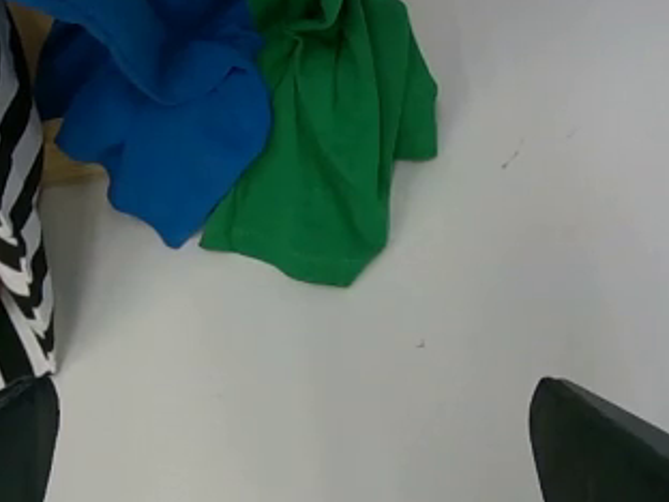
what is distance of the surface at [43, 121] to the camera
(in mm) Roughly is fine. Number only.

551

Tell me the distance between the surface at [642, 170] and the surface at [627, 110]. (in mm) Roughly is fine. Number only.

41

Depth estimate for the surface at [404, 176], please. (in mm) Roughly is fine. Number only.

517

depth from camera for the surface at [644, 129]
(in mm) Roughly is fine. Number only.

503

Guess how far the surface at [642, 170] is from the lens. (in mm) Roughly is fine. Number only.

492

